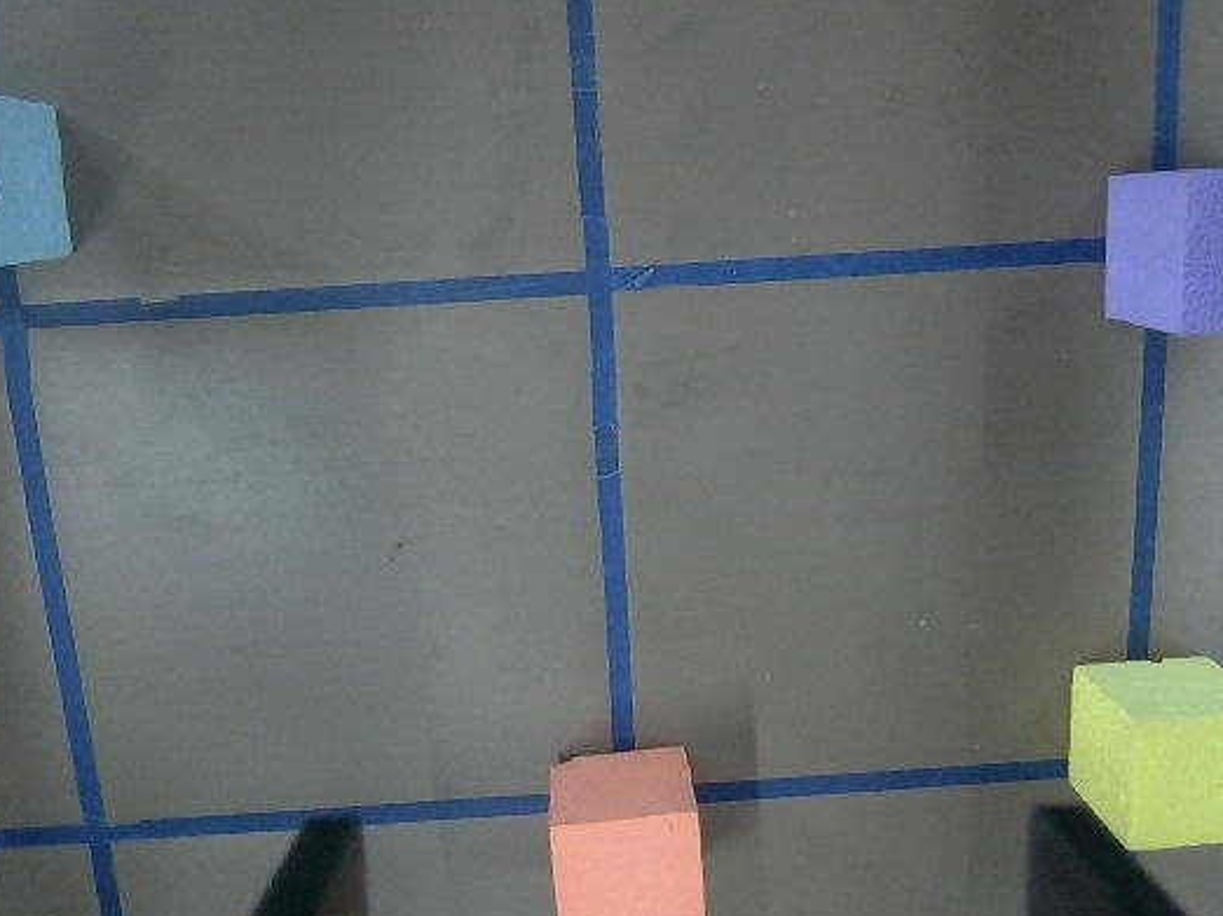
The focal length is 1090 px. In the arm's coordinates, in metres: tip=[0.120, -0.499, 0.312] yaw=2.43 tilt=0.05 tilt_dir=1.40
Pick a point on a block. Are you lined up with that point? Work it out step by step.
Block: at (1174, 748)
Where the gripper would land: (621, 468)
Offset right in the image ≈ 0.219 m
Offset up in the image ≈ -0.113 m
Image right, in the arm's axes = (cos(yaw), sin(yaw)) = (cos(2.43), sin(2.43)) = (-0.757, 0.653)
Image up, in the arm's axes = (-sin(yaw), cos(yaw)) = (-0.653, -0.757)
Move = offset right × image right + offset up × image up = 0.219 × (-0.757, 0.653) + (-0.113) × (-0.653, -0.757) = (-0.092, 0.229) m
Goal = tip + move = (0.120, -0.499) + (-0.092, 0.229) = (0.028, -0.270) m
Distance to move = √((-0.092)² + 0.229²) = 0.247 m
Lined up (within 0.02 m)? 0.247 ≥ 0.02, so no
